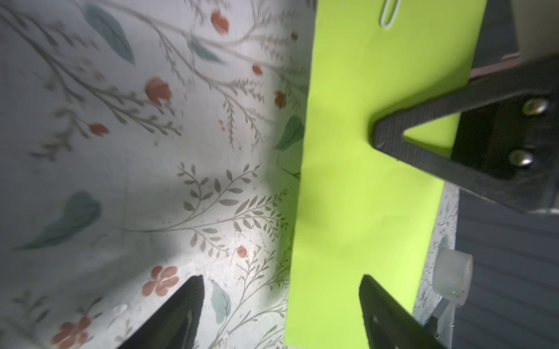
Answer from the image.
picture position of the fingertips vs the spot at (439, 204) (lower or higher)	Lower.
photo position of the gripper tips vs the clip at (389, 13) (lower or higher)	Lower.
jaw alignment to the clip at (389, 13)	Right by 5.8 cm / up by 11.2 cm.
